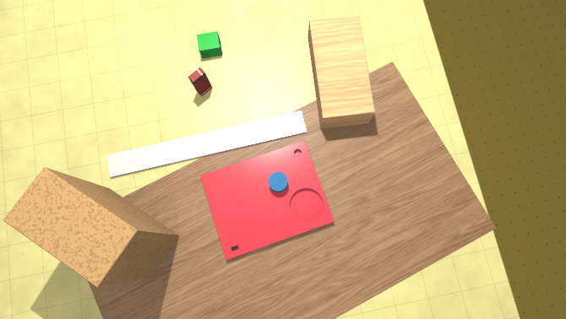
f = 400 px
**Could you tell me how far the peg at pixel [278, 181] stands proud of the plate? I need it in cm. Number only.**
1.5

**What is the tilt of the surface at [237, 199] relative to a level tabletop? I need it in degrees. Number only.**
0

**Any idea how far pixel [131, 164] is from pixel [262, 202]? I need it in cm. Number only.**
19.8

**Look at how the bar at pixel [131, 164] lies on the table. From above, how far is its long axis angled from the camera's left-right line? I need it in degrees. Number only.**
13

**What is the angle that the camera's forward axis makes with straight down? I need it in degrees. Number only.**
13

